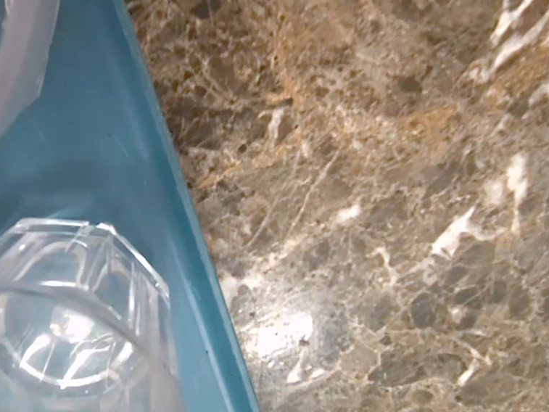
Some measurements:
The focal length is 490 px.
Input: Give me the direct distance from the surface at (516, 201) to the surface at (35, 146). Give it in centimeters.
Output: 16.9
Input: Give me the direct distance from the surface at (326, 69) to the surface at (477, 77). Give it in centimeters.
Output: 5.4
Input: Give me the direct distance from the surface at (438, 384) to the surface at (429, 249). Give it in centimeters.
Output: 5.4
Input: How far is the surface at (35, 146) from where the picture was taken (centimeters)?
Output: 13.8
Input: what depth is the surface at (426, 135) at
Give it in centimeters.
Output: 18.0
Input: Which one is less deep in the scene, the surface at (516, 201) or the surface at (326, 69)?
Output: surface at (326, 69)
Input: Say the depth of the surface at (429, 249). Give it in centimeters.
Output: 19.1
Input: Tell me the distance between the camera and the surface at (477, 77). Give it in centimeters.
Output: 18.0
